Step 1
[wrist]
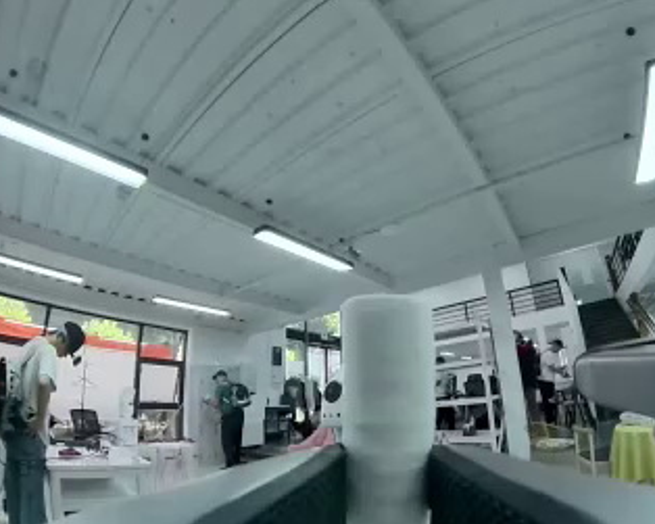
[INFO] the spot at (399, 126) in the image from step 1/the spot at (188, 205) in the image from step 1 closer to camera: The spot at (399, 126) in the image from step 1
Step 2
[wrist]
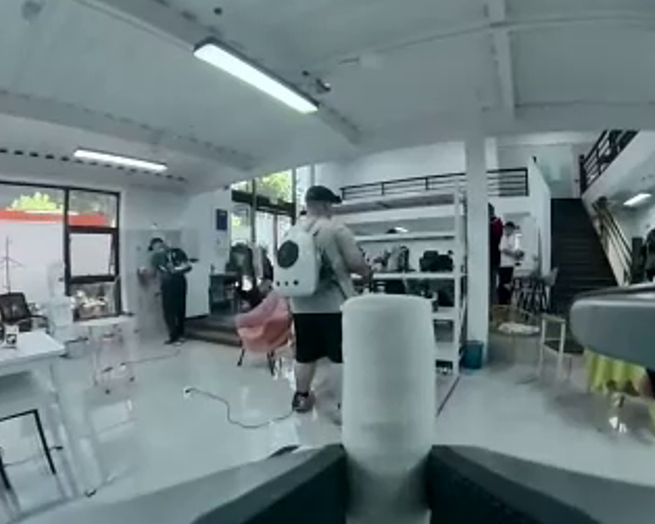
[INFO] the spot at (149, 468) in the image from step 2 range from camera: 5.2 feet
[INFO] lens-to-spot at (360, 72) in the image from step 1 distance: 5.7 feet
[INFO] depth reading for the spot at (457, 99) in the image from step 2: 9.8 feet
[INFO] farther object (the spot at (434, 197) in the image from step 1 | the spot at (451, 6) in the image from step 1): The spot at (434, 197) in the image from step 1
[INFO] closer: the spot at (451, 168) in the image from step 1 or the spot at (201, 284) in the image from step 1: The spot at (451, 168) in the image from step 1
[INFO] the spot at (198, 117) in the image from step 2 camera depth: 11.5 feet
